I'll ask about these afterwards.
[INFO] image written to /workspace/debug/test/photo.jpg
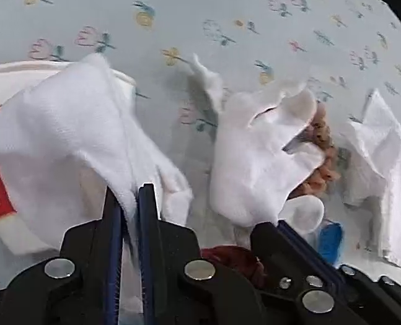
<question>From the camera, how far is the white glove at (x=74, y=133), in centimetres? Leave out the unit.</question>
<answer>12.9</answer>
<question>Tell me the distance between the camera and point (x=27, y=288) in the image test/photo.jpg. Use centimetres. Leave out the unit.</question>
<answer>7.3</answer>
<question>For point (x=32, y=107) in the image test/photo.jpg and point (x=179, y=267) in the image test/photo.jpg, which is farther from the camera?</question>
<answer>point (x=32, y=107) in the image test/photo.jpg</answer>
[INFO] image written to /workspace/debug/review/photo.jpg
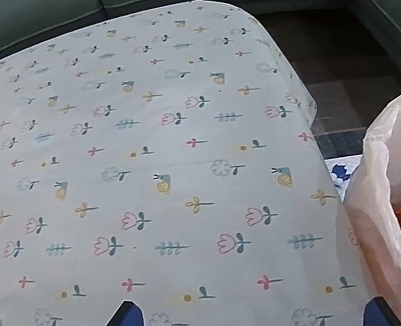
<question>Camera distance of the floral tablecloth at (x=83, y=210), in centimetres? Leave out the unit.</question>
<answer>27.9</answer>
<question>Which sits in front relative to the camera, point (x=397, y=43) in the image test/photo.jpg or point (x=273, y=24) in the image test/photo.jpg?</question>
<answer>point (x=273, y=24) in the image test/photo.jpg</answer>
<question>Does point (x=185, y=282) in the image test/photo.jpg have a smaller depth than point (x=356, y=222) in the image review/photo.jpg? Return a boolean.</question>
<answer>True</answer>
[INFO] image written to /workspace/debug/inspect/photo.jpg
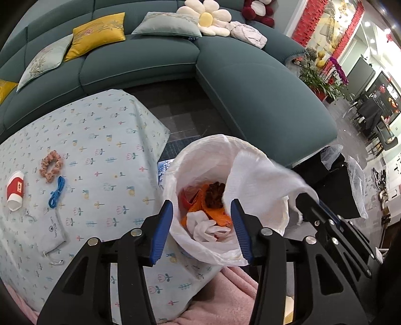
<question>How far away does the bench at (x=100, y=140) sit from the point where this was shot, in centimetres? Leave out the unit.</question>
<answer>29.3</answer>
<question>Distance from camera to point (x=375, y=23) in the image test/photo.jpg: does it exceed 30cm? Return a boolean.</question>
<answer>True</answer>
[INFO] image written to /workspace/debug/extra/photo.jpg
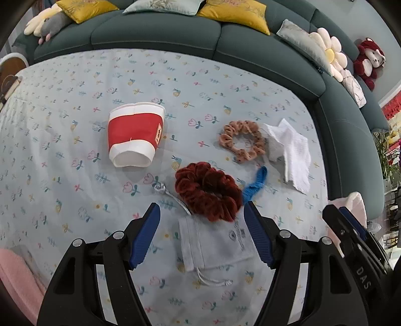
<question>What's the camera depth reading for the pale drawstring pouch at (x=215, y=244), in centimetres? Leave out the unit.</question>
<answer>17.8</answer>
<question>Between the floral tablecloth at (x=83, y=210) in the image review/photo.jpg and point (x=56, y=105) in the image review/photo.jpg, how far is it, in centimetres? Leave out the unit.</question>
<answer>15.8</answer>
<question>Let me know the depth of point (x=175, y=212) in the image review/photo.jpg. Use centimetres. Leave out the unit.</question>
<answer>26.5</answer>
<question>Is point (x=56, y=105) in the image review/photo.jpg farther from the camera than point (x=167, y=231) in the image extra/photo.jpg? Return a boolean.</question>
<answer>True</answer>
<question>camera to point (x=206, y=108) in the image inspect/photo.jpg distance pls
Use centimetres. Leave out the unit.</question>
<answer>104.7</answer>
